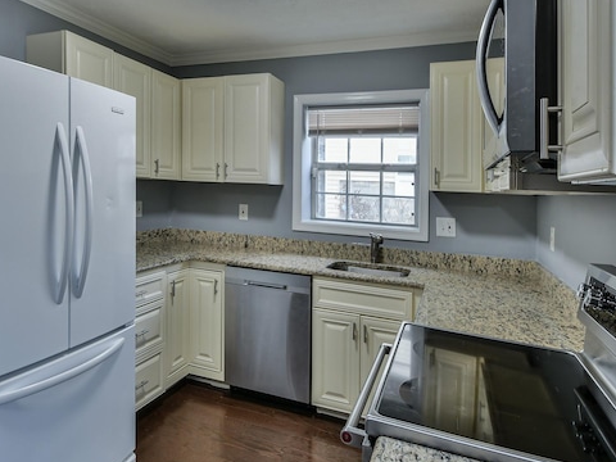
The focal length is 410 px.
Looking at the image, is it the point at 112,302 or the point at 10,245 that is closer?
the point at 10,245

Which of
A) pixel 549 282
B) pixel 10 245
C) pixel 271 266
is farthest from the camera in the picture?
pixel 271 266

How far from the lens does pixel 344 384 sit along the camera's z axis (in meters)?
2.50

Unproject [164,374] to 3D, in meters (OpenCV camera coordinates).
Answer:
(-0.91, 0.90, 2.58)

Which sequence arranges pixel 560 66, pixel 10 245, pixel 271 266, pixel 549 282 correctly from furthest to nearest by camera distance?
pixel 271 266, pixel 549 282, pixel 10 245, pixel 560 66

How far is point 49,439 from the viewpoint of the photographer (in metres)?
1.53

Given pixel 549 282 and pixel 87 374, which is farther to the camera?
pixel 549 282

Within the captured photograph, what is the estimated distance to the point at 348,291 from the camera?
2452 millimetres

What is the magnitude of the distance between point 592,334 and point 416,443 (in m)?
0.64

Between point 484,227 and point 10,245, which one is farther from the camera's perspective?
point 484,227

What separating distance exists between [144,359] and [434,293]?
1654 millimetres

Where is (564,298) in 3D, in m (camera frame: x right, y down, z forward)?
(1.08, 0.28, 1.86)

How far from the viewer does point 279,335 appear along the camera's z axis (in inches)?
103

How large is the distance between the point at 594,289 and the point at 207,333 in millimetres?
2230

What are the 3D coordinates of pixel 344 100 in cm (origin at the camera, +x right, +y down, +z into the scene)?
(25, -93, 292)

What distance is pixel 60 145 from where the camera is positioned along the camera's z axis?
1.46m

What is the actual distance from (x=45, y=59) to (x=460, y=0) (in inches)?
88.3

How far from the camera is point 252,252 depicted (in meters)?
3.09

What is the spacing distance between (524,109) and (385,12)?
6.22 ft

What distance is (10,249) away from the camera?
1327mm

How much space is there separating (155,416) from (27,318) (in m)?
1.34

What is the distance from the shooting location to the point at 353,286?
96.1 inches

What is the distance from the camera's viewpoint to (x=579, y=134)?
2.13ft
